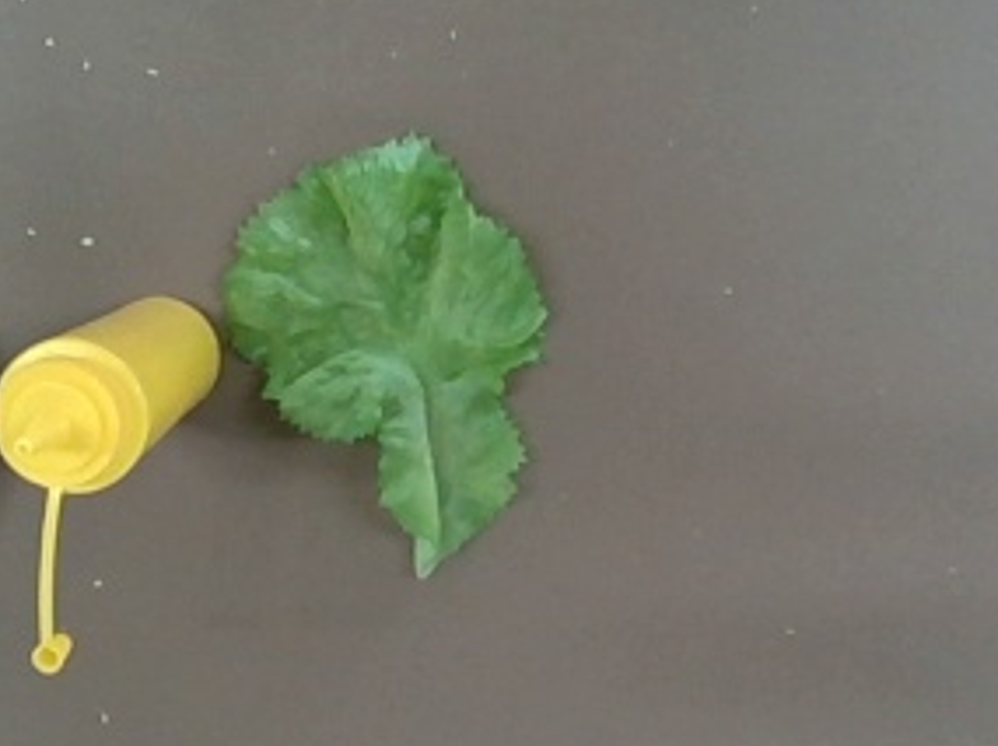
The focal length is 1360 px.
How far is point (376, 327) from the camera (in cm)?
53.4
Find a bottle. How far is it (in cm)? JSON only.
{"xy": [103, 404], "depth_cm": 39.8}
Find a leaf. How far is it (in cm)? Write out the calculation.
Location: (400, 323)
Endpoints: (281, 191), (519, 467)
Apparent size = sqrt((519 - 281)**2 + (467 - 191)**2) = 364 px
Actual size ~ 14.4 cm
Depth = focal length * actual size / apparent size = 1360 * 14.4 / 364 = 53.8 cm
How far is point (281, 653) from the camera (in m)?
0.57
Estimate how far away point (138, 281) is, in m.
0.54
